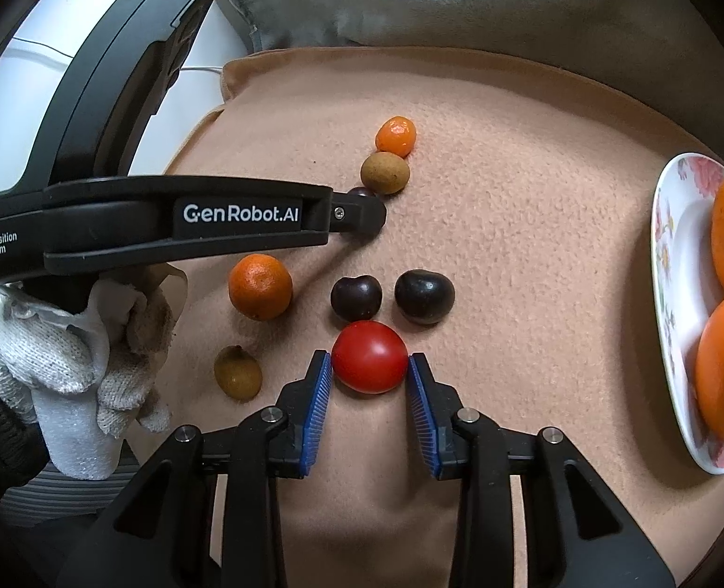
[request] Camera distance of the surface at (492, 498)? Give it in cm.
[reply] 5cm.
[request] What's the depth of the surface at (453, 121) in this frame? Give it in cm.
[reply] 16cm.
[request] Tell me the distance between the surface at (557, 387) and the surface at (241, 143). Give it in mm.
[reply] 303mm.
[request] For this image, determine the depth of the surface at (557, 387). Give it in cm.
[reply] 10cm.
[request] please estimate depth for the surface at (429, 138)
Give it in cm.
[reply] 16cm.
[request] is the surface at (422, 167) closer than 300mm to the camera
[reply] Yep.
